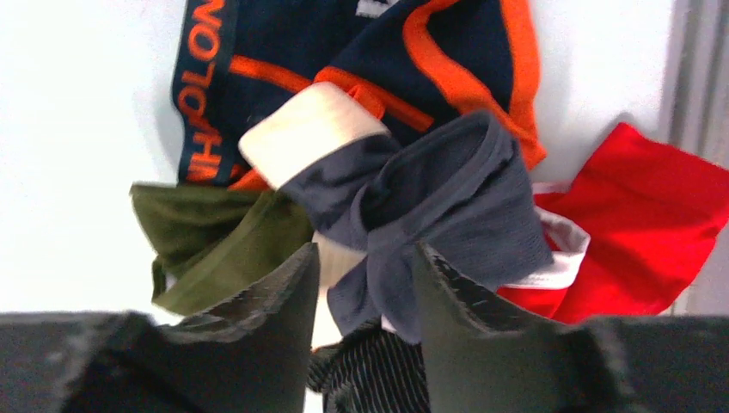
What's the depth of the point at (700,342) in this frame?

3.3 cm

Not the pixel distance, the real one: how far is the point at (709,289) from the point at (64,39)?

48.0 cm

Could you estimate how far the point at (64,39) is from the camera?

23.9 cm

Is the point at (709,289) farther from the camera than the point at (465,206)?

yes

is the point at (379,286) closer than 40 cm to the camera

yes

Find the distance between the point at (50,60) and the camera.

24.4 cm

